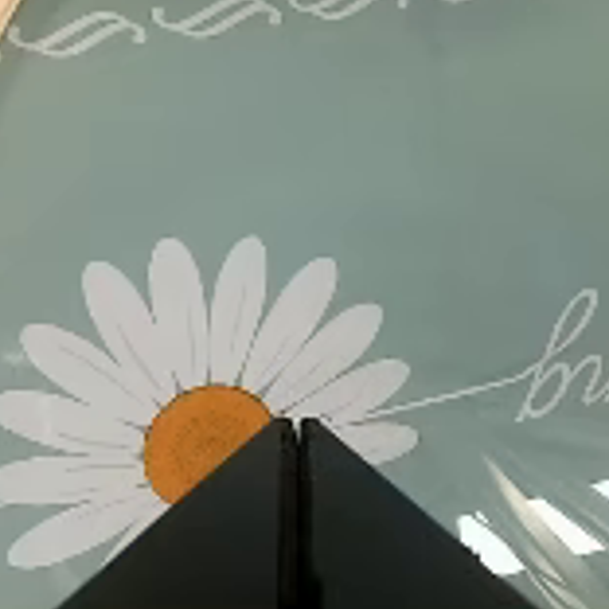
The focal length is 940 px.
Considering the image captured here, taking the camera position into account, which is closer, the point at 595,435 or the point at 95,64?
the point at 95,64

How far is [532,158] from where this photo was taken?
0.877 ft

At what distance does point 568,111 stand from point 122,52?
0.412ft

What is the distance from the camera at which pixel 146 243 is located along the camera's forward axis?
9.50 inches

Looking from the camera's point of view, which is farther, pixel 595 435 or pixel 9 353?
pixel 595 435

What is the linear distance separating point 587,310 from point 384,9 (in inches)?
4.25

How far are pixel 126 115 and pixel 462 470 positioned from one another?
0.141 m

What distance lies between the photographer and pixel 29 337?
23.8cm

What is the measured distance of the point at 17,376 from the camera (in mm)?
239

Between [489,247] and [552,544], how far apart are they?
0.098 m

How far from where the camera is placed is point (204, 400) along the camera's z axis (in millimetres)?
254

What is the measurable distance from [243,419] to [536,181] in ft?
0.353

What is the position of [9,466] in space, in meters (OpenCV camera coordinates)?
(-0.076, 0.042, 0.243)

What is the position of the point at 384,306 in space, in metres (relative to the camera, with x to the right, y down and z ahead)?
(0.022, 0.001, 0.263)

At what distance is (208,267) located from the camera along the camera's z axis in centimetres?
24.7

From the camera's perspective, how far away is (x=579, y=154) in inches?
10.68

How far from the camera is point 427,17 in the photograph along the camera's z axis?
0.822 ft

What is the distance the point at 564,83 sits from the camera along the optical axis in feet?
0.871

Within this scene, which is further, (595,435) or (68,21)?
(595,435)

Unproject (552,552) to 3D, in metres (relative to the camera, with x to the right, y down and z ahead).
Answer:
(0.078, 0.078, 0.294)
